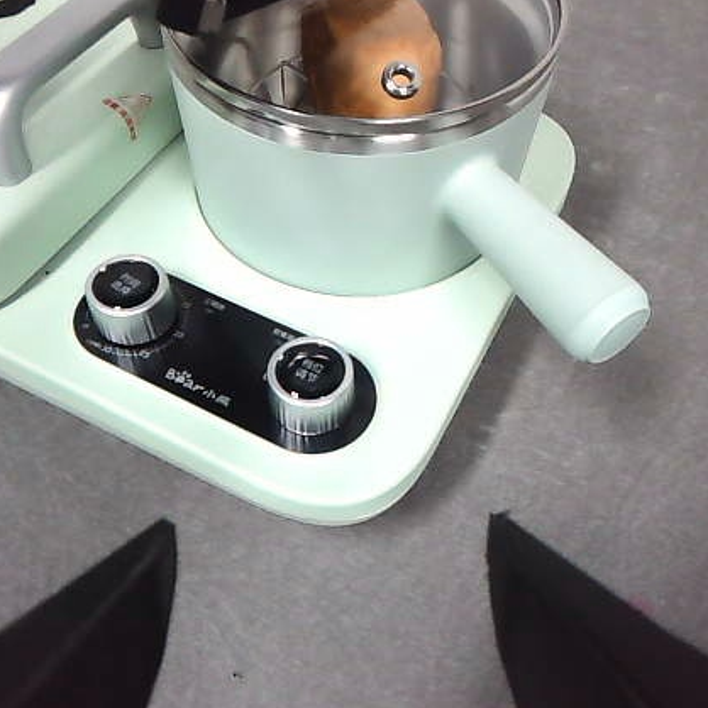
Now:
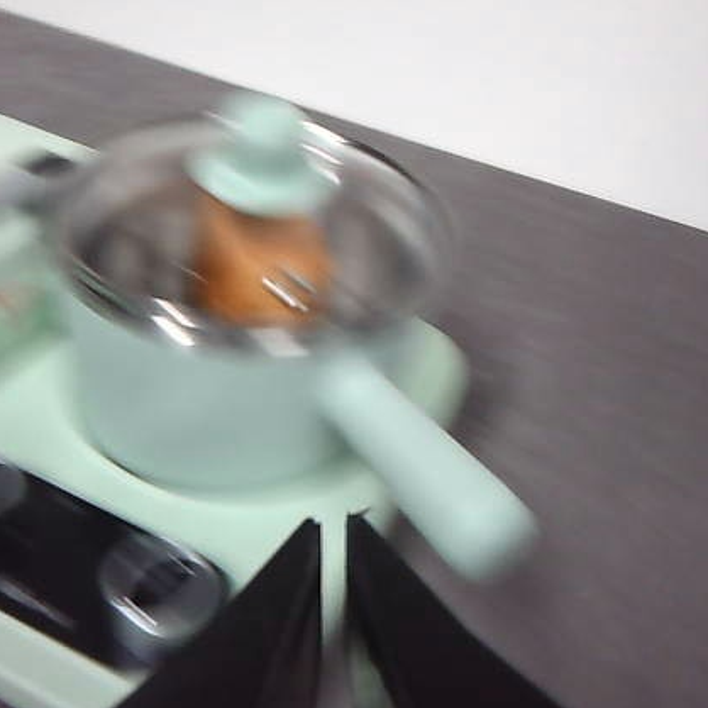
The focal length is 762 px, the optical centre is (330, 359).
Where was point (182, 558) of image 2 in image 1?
[325, 351]
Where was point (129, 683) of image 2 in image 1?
[289, 450]
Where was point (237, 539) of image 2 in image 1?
[368, 331]
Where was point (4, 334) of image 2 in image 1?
[135, 153]
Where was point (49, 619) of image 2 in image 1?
[216, 401]
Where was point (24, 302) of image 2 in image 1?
[149, 119]
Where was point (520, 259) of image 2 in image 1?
[637, 36]
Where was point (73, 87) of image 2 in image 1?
out of view
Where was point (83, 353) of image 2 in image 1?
[211, 158]
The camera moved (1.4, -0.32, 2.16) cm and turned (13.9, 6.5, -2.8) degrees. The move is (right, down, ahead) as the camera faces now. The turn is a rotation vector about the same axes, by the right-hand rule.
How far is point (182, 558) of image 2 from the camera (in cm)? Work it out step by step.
Same point in image 1: (325, 351)
Lens distortion: small
Without the rotation = (325, 351) rotated by (-13.9, -6.5, 2.8) degrees = (232, 537)
Disparity in x = 232 - 182 = 50 px
Pixels from centre = 232 - 330 = -98 px
Depth = (focal length × move right - pixels from centre × move ahead) / disparity = (762 × 1.4 - (-98) × 2.16) / 50 = (1066.8 - (-211.68)) / 50 = 1278.48 / 50 = 25.6 cm
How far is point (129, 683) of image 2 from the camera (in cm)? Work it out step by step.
Same point in image 1: (289, 450)
Lens distortion: small
Without the rotation = (289, 450) rotated by (-13.9, -6.5, 2.8) degrees = (186, 645)
Disparity in x = 186 - 129 = 57 px
Pixels from centre = 186 - 330 = -144 px
Depth = (focal length × move right - pixels from centre × move ahead) / disparity = (762 × 1.4 - (-144) × 2.16) / 57 = (1066.8 - (-311.04)) / 57 = 1377.84 / 57 = 24.2 cm
